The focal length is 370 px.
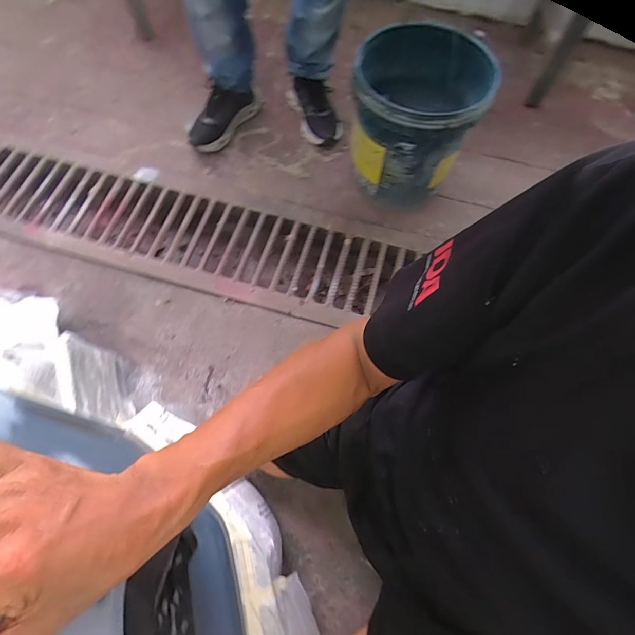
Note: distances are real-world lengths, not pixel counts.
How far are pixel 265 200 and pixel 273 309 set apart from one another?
0.35 meters

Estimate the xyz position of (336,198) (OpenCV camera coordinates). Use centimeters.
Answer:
(5.2, -33.2, 103.6)

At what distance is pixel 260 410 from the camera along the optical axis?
31.3cm

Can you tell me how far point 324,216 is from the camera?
1042 mm

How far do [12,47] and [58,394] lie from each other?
5.340 ft

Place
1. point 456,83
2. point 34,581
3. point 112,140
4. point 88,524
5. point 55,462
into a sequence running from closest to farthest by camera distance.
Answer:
1. point 34,581
2. point 88,524
3. point 55,462
4. point 456,83
5. point 112,140

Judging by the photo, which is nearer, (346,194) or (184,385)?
(184,385)

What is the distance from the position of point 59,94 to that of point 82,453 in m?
1.38

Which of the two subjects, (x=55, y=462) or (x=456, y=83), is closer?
(x=55, y=462)

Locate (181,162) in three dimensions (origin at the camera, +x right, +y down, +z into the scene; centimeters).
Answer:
(-38.9, -44.5, 106.6)

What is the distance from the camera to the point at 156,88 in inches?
46.92

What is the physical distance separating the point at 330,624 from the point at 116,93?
1.56 meters

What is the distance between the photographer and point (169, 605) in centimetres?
48.3

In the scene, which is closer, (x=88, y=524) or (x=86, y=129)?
(x=88, y=524)

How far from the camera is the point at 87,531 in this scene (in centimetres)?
21.4

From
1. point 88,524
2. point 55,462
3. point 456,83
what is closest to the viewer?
point 88,524

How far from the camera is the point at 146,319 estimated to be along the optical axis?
2.960ft

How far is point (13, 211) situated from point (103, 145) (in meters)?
0.38

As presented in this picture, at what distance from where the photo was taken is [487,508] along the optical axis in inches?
11.78

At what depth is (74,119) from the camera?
1.15m

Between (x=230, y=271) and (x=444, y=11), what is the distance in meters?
1.18

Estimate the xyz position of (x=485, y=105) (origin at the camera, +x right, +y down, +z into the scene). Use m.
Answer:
(0.369, -0.468, 0.820)

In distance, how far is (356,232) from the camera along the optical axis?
1.02 metres
